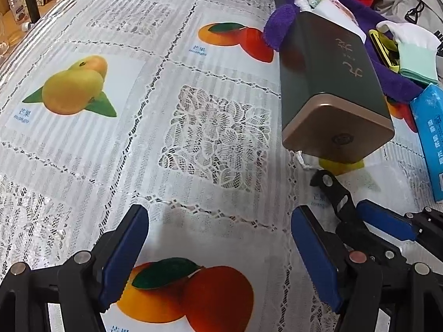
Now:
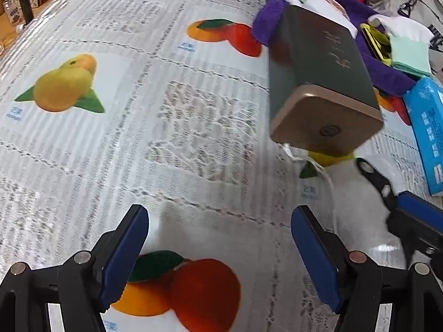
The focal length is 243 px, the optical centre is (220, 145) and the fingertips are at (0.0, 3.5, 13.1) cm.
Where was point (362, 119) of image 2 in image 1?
[373, 128]
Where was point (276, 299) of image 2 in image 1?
[287, 305]
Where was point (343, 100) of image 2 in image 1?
[356, 109]
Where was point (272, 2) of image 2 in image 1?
[283, 7]
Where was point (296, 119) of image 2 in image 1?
[310, 128]
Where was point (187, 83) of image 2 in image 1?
[199, 88]
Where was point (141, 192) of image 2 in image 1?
[155, 199]
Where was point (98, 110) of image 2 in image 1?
[109, 114]
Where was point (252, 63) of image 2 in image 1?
[264, 69]
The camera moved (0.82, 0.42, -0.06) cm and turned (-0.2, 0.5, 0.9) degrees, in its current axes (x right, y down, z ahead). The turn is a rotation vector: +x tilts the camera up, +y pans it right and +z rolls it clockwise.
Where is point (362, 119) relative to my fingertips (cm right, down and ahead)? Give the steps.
Same point in image 1: (373, 128)
Lens distortion: too large to triangulate
Estimated depth ≈ 15.4 cm
Right of the camera ≈ 10.3 cm
Down from the camera ≈ -1.9 cm
From the fingertips = (right, down, depth) - fingertips = (10.3, -1.9, 15.4) - (0.0, 3.5, 13.1) = (10.3, -5.4, 2.3) cm
Between the fingers? no
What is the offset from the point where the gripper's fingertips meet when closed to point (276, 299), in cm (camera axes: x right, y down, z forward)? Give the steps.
Same point in image 1: (287, 305)
Lens distortion: too large to triangulate
Estimated depth ≈ 13.4 cm
Right of the camera ≈ 3.7 cm
Down from the camera ≈ 10.1 cm
From the fingertips = (right, down, depth) - fingertips = (3.7, 10.1, 13.4) - (0.0, 3.5, 13.1) = (3.7, 6.6, 0.3) cm
Between the fingers? no
